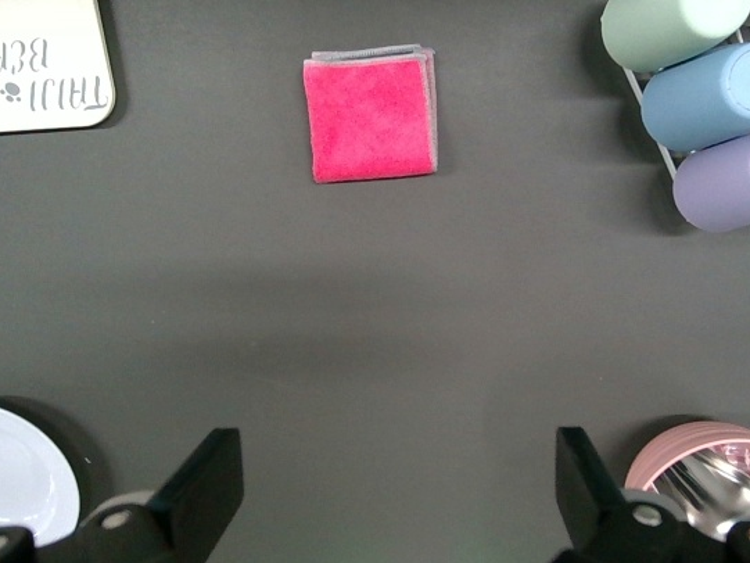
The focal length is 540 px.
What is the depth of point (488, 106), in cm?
52.3
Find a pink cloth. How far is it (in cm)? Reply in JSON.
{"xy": [369, 96], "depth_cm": 50.8}
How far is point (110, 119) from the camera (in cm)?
53.4
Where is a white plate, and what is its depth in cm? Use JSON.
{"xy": [27, 487], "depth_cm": 61.7}
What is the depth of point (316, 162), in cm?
52.6
